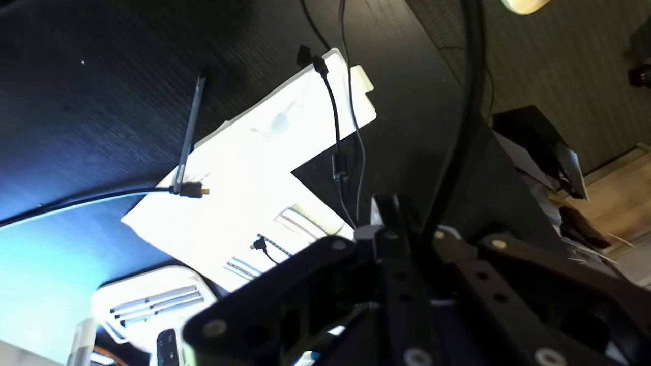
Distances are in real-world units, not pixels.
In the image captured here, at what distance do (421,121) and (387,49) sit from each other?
0.344 ft

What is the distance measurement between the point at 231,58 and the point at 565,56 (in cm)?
117.2

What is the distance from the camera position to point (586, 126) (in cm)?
131.3

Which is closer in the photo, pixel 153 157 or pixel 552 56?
pixel 153 157

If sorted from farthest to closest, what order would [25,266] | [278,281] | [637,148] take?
[637,148] → [25,266] → [278,281]

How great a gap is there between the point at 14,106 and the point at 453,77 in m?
0.504

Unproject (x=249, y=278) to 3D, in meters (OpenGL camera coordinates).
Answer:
(-0.122, -0.148, -0.584)

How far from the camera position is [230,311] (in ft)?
0.297

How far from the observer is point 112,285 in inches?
22.06

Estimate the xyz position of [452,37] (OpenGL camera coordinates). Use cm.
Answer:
(38.1, 44.6, -113.5)

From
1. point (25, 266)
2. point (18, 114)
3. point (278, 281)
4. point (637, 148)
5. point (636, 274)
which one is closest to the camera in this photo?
point (278, 281)

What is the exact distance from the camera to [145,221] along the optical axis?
1.674 feet

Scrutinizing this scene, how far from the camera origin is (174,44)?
1.306 ft

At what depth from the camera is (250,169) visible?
483 mm

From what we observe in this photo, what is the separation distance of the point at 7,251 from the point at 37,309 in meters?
0.121

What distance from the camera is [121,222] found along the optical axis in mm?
512

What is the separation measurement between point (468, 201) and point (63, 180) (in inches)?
21.56

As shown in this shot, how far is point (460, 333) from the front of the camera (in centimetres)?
8.6

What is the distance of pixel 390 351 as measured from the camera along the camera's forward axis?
7.1 centimetres

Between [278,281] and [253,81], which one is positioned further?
[253,81]

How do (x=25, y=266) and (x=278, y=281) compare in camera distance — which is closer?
(x=278, y=281)

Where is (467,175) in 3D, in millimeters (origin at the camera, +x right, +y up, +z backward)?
(197, 12, -526)

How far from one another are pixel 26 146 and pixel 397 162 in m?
0.455
